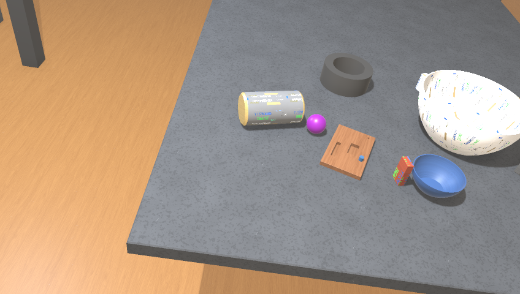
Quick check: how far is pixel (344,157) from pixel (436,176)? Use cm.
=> 18.0 centimeters
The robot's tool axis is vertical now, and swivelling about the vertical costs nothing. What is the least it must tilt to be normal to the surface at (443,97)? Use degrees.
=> 60°
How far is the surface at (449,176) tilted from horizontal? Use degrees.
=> 56°
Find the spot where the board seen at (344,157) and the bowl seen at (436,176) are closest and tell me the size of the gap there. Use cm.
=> 8.2 centimeters
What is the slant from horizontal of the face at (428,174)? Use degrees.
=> 44°
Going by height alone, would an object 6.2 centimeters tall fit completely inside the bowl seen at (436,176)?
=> No
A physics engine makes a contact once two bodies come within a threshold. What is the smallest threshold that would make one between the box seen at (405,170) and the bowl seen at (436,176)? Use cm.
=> 0.5 centimeters
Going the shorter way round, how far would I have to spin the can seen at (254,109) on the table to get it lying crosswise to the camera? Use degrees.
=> 14°
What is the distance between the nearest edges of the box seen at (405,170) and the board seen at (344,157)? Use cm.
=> 5.3 centimeters
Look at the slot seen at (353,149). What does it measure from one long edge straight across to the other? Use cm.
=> 1.7 centimeters
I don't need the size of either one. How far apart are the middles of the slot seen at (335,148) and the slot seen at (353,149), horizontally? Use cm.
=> 3.6 centimeters
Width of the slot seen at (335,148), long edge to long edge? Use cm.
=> 0.9 centimeters
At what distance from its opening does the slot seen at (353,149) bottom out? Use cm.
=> 0.7 centimeters
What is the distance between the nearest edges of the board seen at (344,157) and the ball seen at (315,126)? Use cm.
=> 2.1 centimeters
